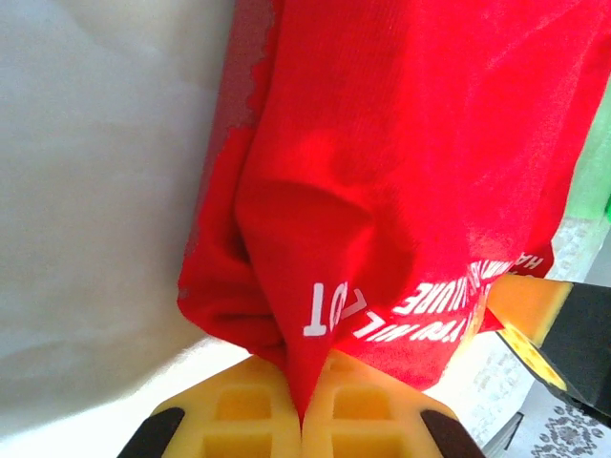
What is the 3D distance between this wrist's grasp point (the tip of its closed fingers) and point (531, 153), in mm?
118

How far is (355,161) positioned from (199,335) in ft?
0.186

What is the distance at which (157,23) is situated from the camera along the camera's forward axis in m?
0.062

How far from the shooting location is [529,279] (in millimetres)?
189

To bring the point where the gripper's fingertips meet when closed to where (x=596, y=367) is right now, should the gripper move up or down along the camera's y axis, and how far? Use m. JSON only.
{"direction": "down", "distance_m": 0.029}

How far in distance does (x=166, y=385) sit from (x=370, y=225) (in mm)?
63

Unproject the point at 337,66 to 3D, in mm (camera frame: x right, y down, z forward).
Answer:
(7, -29, 66)

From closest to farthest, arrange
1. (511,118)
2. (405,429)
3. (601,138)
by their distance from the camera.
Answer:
(405,429) → (511,118) → (601,138)

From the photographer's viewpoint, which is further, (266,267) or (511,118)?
(511,118)

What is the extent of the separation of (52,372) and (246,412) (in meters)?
0.038

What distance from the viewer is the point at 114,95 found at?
2.42 inches

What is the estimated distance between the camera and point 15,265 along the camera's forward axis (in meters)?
0.061

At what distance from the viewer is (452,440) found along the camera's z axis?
0.182ft

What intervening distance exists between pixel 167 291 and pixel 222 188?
27mm

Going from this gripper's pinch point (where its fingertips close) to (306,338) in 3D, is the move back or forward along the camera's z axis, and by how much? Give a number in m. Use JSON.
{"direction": "back", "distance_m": 0.021}

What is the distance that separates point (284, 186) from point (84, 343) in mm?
50

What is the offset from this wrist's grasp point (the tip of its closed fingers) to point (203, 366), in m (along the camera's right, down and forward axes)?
(-0.026, 0.001, 0.005)

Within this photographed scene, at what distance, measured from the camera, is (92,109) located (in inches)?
2.37

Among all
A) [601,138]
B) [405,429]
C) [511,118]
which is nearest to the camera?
[405,429]

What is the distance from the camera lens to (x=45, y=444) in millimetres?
76

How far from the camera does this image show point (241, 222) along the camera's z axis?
72 mm

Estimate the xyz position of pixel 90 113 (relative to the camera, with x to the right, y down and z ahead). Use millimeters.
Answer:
(-34, -19, 60)

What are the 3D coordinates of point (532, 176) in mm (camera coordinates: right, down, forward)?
(93, -22, 148)

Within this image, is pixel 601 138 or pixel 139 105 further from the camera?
pixel 601 138

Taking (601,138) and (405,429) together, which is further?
(601,138)

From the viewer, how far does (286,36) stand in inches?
2.55
